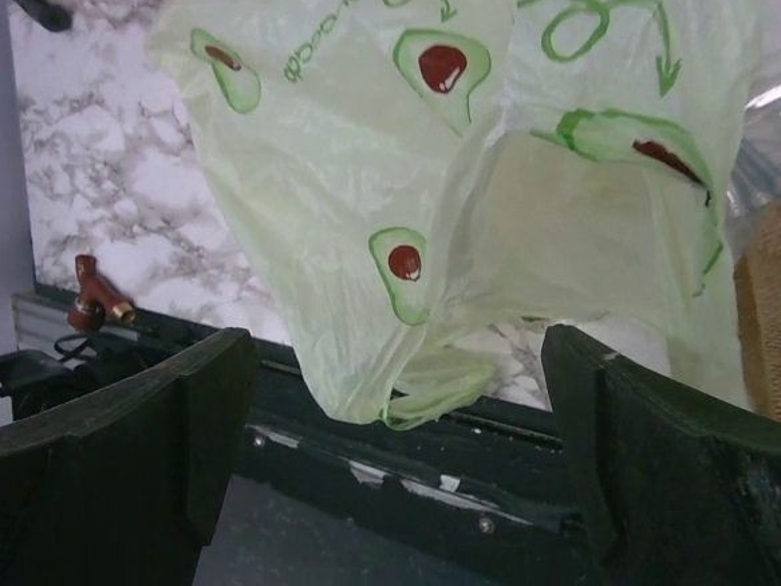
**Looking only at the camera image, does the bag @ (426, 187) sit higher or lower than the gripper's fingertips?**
Higher.

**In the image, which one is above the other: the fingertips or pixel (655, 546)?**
The fingertips.

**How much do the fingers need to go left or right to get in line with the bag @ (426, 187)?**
0.4in right.

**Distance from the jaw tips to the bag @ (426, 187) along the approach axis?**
~4.7in.

